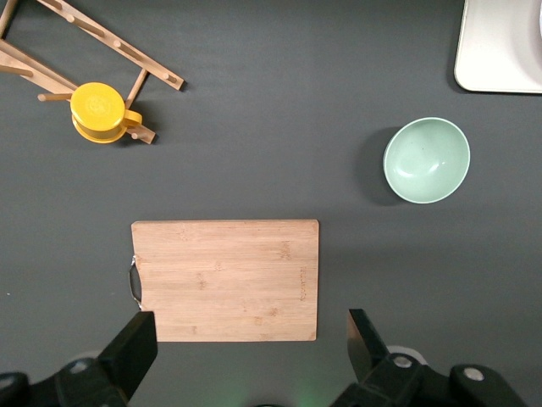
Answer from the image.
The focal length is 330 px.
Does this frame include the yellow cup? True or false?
True.
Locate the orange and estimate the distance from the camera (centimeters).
I don't see any orange in this image.
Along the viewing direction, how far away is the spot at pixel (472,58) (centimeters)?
It's about 52 cm away.
